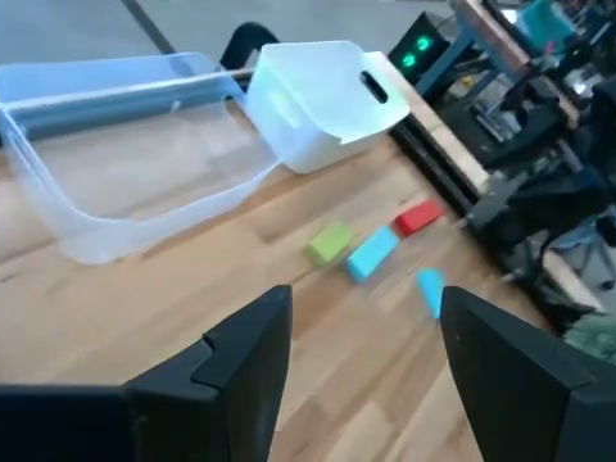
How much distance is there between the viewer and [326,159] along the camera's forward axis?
0.496 metres

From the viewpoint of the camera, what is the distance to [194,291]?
0.359 metres

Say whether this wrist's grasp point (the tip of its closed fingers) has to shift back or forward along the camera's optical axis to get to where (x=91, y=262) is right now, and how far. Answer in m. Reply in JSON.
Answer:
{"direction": "forward", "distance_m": 0.221}

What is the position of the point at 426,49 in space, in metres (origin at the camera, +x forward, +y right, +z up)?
(2.156, 0.628, 0.959)

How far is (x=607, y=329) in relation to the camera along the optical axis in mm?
463

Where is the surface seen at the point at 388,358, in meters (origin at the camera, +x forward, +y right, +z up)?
(0.421, 0.083, -0.131)

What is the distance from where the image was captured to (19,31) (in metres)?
1.458

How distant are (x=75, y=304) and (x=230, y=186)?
186 mm

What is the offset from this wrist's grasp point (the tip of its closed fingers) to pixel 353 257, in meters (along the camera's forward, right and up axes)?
(0.347, 0.033, -0.009)

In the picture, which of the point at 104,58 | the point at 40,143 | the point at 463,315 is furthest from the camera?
the point at 104,58

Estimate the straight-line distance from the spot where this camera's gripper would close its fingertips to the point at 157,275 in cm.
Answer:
28.2

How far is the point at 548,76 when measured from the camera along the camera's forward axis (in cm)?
138.0

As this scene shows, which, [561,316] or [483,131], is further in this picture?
[483,131]

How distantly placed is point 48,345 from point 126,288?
0.065 meters

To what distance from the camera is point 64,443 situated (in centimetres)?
3.7

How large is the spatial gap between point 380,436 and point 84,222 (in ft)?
0.982

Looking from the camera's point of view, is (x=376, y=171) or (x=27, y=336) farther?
(x=376, y=171)

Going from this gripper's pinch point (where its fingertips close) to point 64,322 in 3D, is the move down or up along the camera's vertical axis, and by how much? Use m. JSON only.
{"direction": "down", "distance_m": 0.044}

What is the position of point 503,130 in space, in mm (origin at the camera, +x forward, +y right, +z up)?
(2515, 1223, 630)

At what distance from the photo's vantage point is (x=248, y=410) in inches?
2.57

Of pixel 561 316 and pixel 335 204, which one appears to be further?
pixel 561 316

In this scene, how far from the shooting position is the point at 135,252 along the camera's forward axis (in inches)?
13.91

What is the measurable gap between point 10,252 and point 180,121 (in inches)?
8.24

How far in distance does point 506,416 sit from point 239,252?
0.345 meters

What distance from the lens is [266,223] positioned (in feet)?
1.438

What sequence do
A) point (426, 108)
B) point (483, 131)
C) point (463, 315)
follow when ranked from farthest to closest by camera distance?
point (483, 131) → point (426, 108) → point (463, 315)

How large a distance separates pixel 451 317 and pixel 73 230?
279mm
